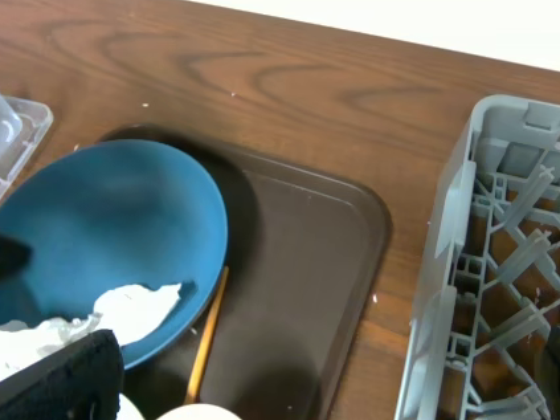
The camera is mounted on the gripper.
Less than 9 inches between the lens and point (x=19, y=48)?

No.

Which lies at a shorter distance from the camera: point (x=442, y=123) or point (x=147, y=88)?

point (x=442, y=123)

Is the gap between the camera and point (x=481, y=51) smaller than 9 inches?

No.

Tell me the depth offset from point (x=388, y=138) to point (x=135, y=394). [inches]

-3.5

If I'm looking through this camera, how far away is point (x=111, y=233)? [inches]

15.9

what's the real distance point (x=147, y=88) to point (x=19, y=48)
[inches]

7.4

